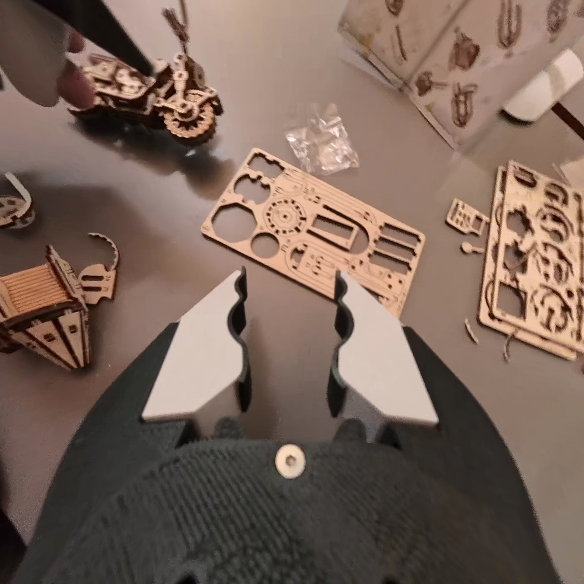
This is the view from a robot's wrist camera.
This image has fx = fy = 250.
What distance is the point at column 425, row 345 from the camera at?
83 mm
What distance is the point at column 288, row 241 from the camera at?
193 mm
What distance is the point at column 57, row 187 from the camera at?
176 mm
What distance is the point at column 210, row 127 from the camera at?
171 mm
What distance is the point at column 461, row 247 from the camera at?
217 mm
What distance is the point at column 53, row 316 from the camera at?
130 mm
